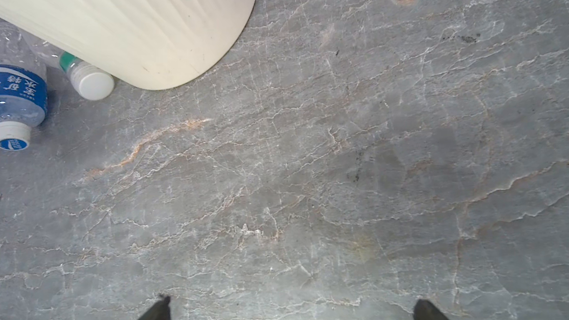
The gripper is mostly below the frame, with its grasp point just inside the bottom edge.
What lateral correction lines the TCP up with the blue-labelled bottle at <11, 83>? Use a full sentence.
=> The lateral offset of the blue-labelled bottle at <11, 83> from the gripper fingertips is 32.7 cm left.
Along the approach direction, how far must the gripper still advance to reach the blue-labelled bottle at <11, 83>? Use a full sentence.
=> Along the gripper's pointing direction, the blue-labelled bottle at <11, 83> lies ahead of the fingertips by 27.2 cm.
